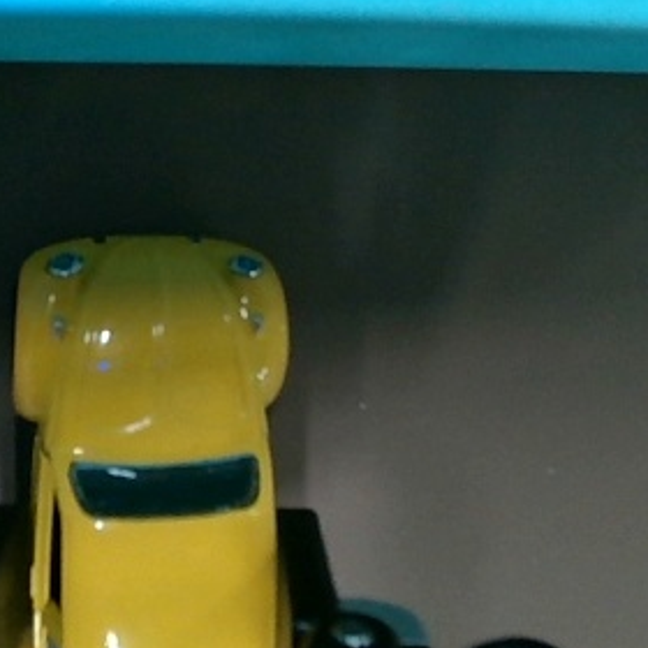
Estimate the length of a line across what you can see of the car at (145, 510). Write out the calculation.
True size ~ 3.8 cm
Endpoints: (34, 511), (275, 509)
Size in the image = sqrt((275 - 34)**2 + (511 - 509)**2) = 241 px
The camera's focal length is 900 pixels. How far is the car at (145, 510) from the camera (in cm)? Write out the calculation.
Depth = focal length * true size / size in the image = 900 * 3.8 / 241 = 14.2 cm
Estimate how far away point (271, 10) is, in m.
0.102
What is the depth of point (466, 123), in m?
0.185
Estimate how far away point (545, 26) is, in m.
0.111
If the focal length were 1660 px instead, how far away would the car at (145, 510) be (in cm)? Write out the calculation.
Depth = focal length * true size / size in the image = 1660 * 3.8 / 241 = 26.2 cm
